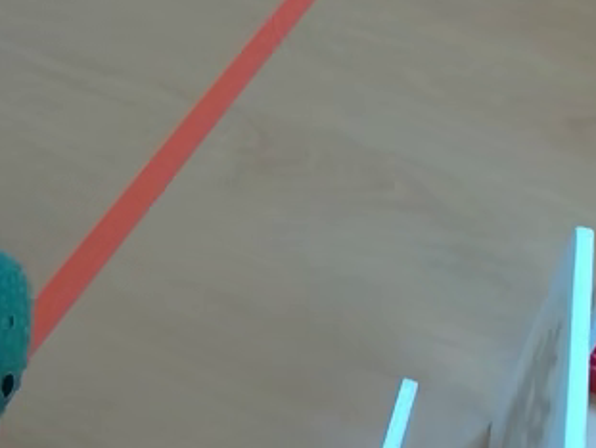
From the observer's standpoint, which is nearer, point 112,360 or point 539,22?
point 112,360

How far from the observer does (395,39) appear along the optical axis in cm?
53.9

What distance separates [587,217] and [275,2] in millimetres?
283

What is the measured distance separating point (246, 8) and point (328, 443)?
34.4 centimetres

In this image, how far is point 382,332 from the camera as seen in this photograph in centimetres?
38.6

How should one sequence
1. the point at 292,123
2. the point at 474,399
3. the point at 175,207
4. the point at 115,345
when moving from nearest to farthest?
1. the point at 474,399
2. the point at 115,345
3. the point at 175,207
4. the point at 292,123

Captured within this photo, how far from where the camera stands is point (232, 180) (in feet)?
1.50

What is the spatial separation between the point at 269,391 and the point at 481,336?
11.2cm

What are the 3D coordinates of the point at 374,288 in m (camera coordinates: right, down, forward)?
(0.042, 0.035, 0.403)

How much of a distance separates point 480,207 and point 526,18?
0.20 m

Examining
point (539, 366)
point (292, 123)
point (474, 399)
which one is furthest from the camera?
point (292, 123)

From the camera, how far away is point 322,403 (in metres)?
0.36

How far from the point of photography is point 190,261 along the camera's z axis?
0.42 metres

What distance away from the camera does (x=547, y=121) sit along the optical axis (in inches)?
18.91

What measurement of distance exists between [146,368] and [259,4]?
304mm

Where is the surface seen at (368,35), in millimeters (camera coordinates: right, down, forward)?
(52, -135, 543)

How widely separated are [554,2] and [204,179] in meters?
0.31

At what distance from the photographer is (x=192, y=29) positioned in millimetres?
554

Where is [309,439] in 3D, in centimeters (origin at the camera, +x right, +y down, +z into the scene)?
(0.6, 10.1, 35.1)

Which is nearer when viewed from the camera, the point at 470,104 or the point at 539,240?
the point at 539,240

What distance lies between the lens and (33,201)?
455 millimetres

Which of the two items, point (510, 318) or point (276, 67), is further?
point (276, 67)

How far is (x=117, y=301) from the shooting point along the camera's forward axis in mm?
407
